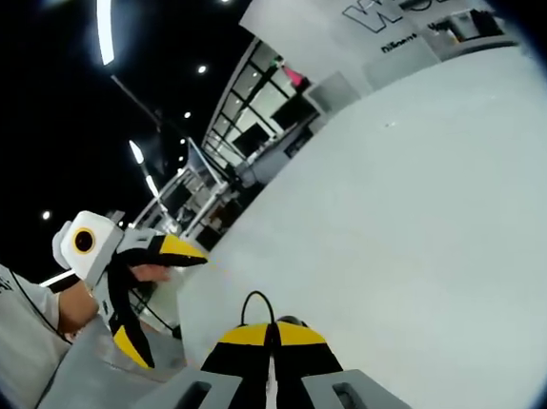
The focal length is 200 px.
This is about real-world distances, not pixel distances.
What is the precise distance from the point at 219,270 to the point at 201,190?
421.4 cm

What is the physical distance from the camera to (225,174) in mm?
860

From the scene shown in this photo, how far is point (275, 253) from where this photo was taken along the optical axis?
0.308 m

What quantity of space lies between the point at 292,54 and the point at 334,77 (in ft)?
3.321

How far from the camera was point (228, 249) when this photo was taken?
1.666 feet

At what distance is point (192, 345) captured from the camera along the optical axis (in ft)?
0.820

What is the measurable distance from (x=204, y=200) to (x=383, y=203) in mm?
4545

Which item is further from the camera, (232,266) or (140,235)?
(232,266)

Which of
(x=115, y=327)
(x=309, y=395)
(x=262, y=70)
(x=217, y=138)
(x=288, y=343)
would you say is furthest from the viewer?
(x=217, y=138)

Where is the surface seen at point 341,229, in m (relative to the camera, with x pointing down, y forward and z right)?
(0.030, 0.234, 0.083)

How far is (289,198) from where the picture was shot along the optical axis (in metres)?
0.462

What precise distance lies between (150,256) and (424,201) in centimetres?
27.7

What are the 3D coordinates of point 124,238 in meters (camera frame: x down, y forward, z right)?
(0.034, 0.181, -0.169)

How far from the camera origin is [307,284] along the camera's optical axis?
0.661ft

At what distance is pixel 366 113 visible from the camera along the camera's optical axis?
580mm

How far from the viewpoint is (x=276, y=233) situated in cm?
36.3

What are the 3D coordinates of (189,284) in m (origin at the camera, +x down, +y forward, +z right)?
(0.236, 0.529, -0.253)

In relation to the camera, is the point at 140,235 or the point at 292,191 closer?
the point at 140,235

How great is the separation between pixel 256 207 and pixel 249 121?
13.811ft

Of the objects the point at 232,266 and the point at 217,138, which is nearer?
the point at 232,266

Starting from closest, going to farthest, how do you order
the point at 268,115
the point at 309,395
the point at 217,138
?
the point at 309,395, the point at 268,115, the point at 217,138

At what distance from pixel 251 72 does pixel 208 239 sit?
3.504m

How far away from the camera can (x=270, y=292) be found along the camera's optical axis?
237mm
